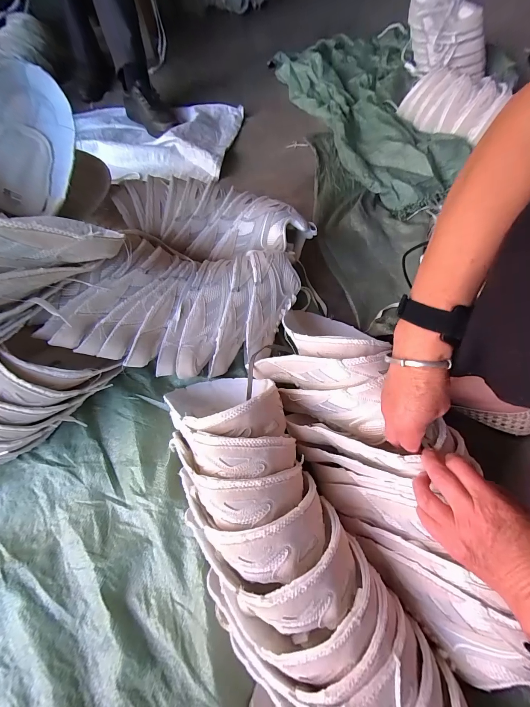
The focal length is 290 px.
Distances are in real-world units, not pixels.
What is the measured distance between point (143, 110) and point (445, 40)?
3.275 feet

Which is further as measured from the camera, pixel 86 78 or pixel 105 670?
pixel 86 78

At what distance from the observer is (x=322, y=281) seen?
642mm

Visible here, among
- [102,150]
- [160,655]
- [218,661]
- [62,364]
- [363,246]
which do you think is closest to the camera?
[218,661]

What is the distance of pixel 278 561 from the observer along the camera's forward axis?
301mm

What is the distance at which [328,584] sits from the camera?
299 mm

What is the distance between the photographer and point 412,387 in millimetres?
294

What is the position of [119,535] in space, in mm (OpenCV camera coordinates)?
(-228, 285, 456)

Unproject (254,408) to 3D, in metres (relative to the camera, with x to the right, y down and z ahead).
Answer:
(-0.012, 0.068, 0.362)

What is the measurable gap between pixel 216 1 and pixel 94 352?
75.29 inches

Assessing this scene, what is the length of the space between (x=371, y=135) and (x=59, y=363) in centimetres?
93.7

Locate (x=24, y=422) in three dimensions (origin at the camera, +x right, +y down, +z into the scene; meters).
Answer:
(-0.359, 0.103, 0.435)

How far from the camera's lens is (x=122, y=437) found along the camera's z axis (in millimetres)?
513

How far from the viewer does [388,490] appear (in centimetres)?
35.4

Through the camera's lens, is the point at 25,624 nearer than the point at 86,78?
Yes

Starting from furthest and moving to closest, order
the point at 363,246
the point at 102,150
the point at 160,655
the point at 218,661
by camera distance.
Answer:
the point at 102,150 > the point at 363,246 > the point at 160,655 > the point at 218,661

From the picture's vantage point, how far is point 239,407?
0.357 m

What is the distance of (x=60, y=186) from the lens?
0.444m

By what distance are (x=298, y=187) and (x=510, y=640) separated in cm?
97.4

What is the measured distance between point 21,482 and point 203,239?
53.0 cm

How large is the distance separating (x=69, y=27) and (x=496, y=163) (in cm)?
147.1

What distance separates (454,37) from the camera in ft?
3.088
